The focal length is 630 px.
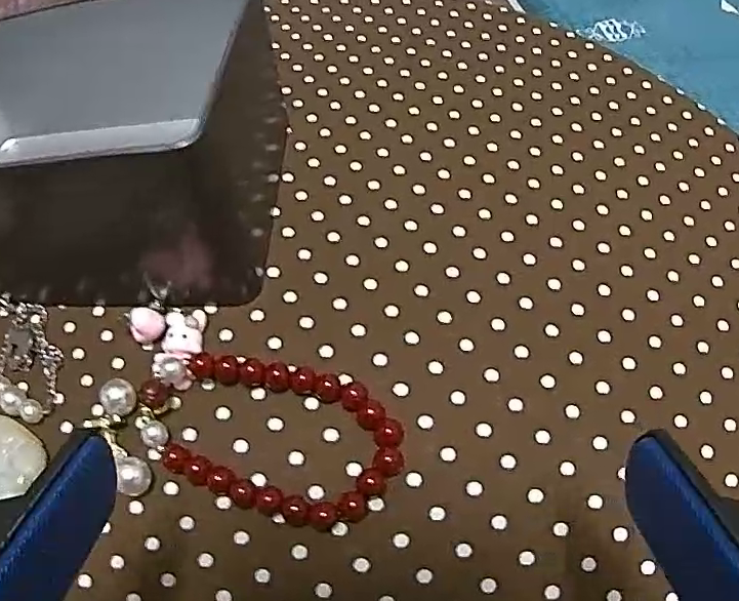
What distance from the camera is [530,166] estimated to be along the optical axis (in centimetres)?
22.4

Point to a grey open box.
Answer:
(83, 145)

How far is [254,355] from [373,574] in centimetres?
7.5

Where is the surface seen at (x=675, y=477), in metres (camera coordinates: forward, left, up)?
(0.091, -0.049, -0.029)

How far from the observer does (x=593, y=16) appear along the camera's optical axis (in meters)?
0.753

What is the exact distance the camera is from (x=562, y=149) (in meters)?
0.228

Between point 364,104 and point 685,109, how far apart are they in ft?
0.451

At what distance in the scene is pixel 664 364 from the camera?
174 millimetres

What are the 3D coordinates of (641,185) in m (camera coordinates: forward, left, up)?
(0.215, -0.100, 0.041)

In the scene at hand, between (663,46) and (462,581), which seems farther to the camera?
(663,46)

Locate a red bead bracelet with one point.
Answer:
[289, 442]

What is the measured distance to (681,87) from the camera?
660 millimetres

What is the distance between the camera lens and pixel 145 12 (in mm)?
206

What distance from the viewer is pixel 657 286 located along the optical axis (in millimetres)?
189

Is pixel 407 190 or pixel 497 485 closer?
pixel 497 485

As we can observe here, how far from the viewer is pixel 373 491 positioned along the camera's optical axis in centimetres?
16.0

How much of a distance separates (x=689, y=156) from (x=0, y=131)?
298mm

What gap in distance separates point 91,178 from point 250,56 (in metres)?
0.065
